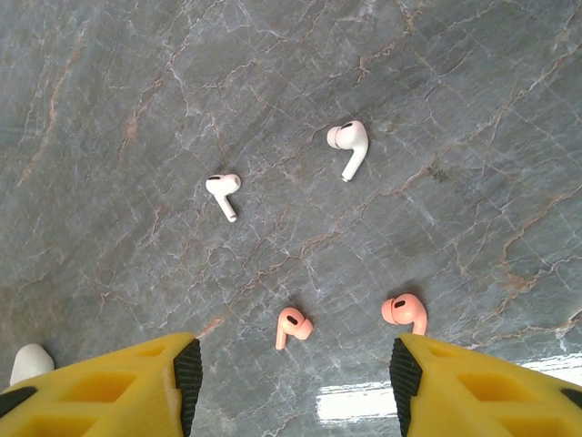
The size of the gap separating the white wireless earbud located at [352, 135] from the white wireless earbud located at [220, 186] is 67 mm.
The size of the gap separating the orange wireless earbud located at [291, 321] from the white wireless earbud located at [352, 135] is 84 mm.
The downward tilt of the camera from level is 62°.
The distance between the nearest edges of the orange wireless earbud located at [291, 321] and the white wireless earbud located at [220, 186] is 66 mm.
